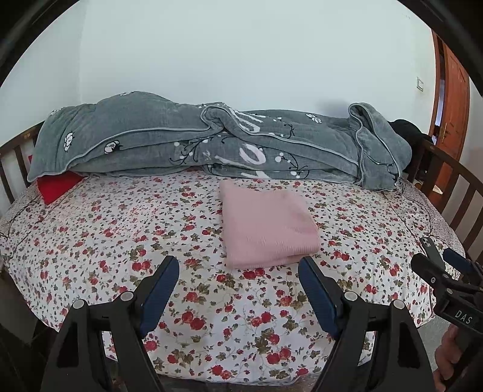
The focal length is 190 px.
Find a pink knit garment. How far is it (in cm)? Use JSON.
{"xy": [267, 228], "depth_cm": 36.5}
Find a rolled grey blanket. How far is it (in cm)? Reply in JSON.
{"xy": [211, 145], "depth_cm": 59.9}
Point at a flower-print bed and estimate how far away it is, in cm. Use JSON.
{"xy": [121, 241], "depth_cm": 37.4}
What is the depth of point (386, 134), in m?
0.560
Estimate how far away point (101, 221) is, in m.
0.425
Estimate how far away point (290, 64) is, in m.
0.690
